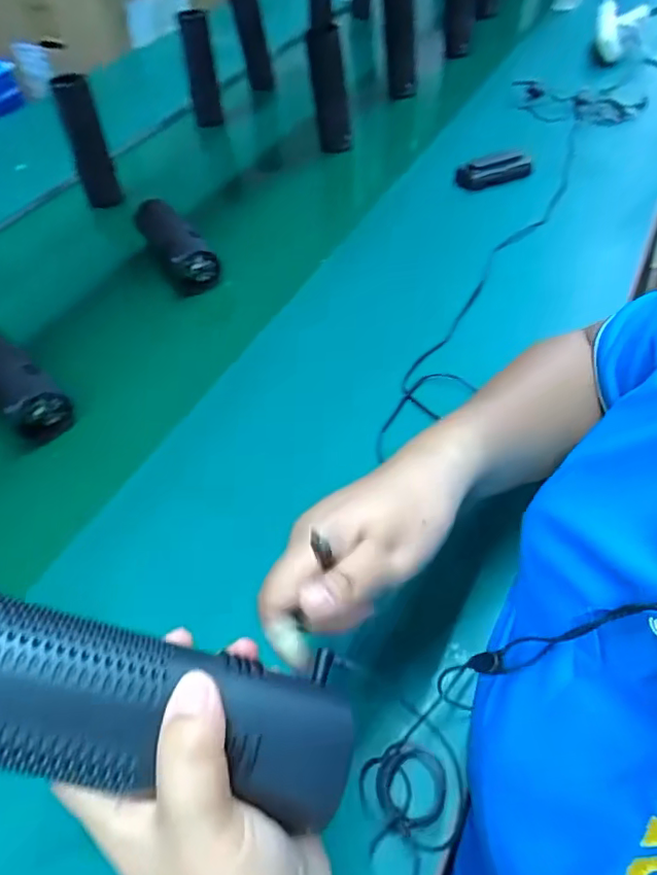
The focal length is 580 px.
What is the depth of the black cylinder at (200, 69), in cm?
104.2
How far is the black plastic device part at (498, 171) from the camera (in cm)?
82.4
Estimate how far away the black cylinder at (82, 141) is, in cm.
86.2
